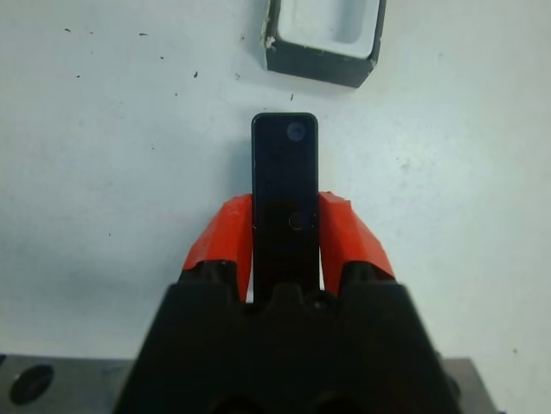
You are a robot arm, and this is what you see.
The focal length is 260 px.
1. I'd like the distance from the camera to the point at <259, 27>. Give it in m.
0.131 m
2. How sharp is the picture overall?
It is rather soft and slightly blurry, especially on the dark gripper parts near the bottom.
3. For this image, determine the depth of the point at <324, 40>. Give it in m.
0.112 m
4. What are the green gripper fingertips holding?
The fingertips are orange-red, not green; they hold a dark, flat rectangular object.
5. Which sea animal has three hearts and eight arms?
An octopus
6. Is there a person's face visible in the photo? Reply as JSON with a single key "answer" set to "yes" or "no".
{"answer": "no"}
